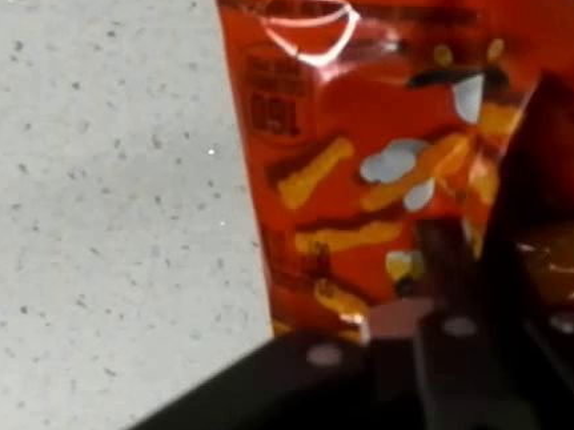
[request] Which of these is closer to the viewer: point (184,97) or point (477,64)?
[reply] point (477,64)
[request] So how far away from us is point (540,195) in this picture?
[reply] 6.3 inches
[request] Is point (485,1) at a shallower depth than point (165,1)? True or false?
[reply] true
